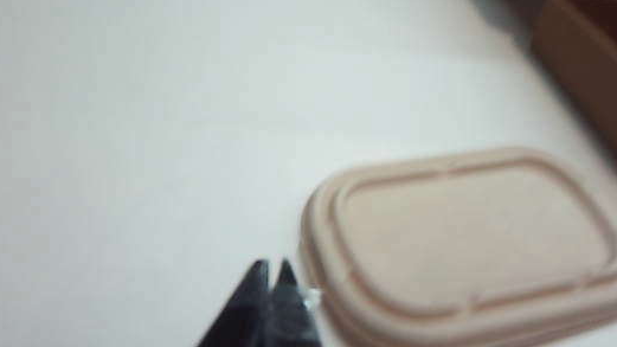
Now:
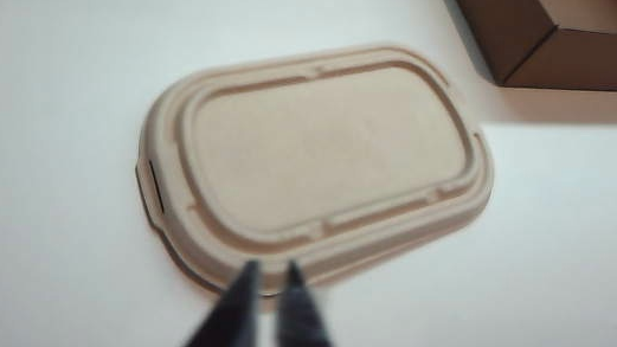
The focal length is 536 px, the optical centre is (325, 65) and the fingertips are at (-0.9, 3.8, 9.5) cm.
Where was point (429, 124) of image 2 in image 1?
[567, 217]
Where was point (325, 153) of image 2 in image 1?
[466, 237]
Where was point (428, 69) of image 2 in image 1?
[558, 167]
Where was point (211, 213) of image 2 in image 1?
[367, 283]
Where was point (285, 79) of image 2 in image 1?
[422, 174]
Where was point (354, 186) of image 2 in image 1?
[499, 267]
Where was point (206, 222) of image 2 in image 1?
[364, 290]
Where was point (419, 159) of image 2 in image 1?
[561, 248]
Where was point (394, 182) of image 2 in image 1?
[539, 267]
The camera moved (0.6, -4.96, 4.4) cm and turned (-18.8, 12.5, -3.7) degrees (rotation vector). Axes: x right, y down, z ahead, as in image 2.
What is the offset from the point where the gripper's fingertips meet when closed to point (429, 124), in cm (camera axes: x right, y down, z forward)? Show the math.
In image 1: (567, 217)
Lens distortion: small
Corrected for the turn = (567, 217) rotated by (18.8, -12.5, 3.7) degrees = (426, 43)
Disparity in y = 43 - 124 = -81 px
Pixels from centre = 43 - 65 = -22 px
Depth = (focal length × move down - pixels from centre × move ahead) / disparity = (536 × (-4.96) - (-22) × 4.4) / (-81) = (-2658.56 - (-96.8)) / (-81) = -2561.76 / (-81) = 31.6 cm
Right of the camera = (x - centre x) × depth / focal length = (429 - 325) × 31.6 / 536 = 6.1 cm
Down from the camera = (y - centre y) × depth / focal length = (124 - 65) × 31.6 / 536 = 3.5 cm
From the fingertips = (right, down, depth) - fingertips = (6.1, 3.5, 31.6) - (-0.9, 3.8, 9.5) = (7.0, -0.3, 22.1) cm
Is that point where the fingertips would close? no
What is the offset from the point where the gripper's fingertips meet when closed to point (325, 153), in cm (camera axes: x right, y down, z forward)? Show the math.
In image 1: (466, 237)
Lens distortion: small
Corrected for the turn = (466, 237) rotated by (18.8, -12.5, 3.7) degrees = (336, 57)
Disparity in y = 57 - 153 = -96 px
Pixels from centre = 57 - 65 = -8 px
Depth = (focal length × move down - pixels from centre × move ahead) / disparity = (536 × (-4.96) - (-8) × 4.4) / (-96) = (-2658.56 - (-35.2)) / (-96) = -2623.36 / (-96) = 27.3 cm
Right of the camera = (x - centre x) × depth / focal length = (325 - 325) × 27.3 / 536 = 0.0 cm
Down from the camera = (y - centre y) × depth / focal length = (153 - 65) × 27.3 / 536 = 4.5 cm
From the fingertips = (right, down, depth) - fingertips = (0.0, 4.5, 27.3) - (-0.9, 3.8, 9.5) = (0.9, 0.7, 17.8) cm
Is that point where the fingertips would close? no
